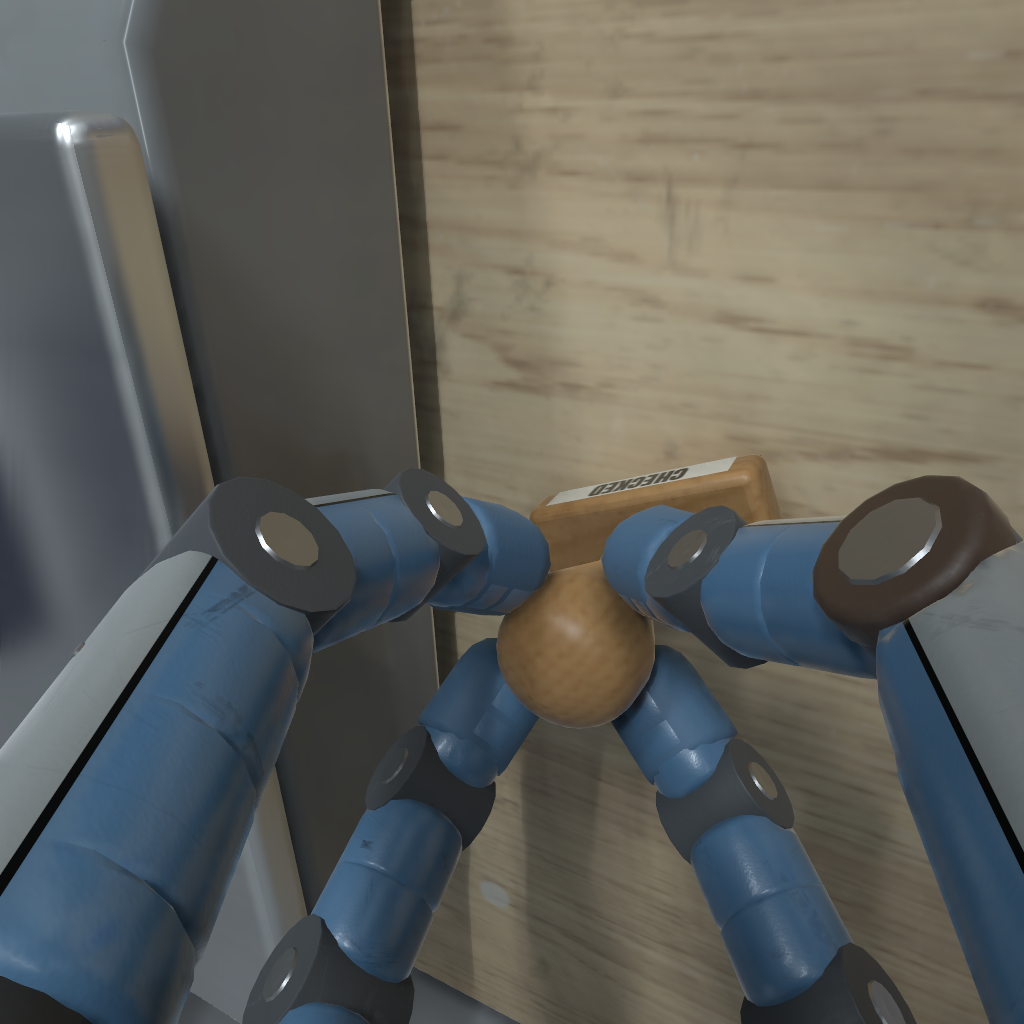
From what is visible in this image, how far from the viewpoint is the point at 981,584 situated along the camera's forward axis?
78 millimetres

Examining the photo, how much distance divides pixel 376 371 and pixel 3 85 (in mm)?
89

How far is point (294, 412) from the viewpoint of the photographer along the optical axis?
174 millimetres

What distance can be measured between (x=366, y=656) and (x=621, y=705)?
89mm

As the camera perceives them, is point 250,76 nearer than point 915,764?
No

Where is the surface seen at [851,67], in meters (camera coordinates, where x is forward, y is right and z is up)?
(0.151, 0.065, 0.084)

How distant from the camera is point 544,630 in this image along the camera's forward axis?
14.9cm

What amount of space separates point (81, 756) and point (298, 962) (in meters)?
0.093

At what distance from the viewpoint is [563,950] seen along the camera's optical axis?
0.313 m

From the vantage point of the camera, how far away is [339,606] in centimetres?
9.7

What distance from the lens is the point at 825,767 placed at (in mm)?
219

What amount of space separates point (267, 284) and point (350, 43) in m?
0.055

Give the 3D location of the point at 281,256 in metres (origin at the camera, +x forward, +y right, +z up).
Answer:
(0.162, -0.047, 0.052)

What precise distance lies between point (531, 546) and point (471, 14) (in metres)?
0.124

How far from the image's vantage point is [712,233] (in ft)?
0.574

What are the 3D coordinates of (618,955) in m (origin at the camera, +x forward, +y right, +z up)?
(0.298, 0.040, -0.166)

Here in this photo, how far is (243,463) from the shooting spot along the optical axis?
163 mm

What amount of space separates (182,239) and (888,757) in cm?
20.5

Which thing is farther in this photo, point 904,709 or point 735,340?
point 735,340

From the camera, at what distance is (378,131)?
0.591 ft

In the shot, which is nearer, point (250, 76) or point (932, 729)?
point (932, 729)

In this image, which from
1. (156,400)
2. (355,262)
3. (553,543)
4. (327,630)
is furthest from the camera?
(553,543)

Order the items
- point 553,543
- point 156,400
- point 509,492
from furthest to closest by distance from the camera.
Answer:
point 509,492
point 553,543
point 156,400
